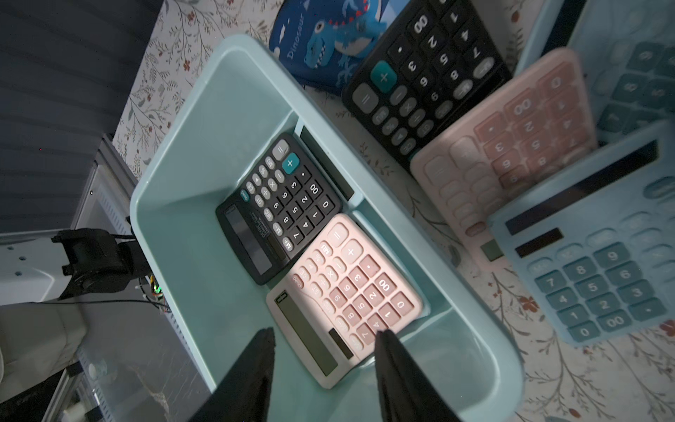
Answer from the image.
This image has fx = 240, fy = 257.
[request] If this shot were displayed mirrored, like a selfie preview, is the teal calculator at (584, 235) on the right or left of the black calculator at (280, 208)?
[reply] Left
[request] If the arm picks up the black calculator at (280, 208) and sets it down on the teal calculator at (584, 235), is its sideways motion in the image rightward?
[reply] Yes
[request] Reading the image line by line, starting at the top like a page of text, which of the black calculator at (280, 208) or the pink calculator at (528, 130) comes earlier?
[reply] The pink calculator
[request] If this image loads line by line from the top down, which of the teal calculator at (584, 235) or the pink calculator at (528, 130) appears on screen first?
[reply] The pink calculator
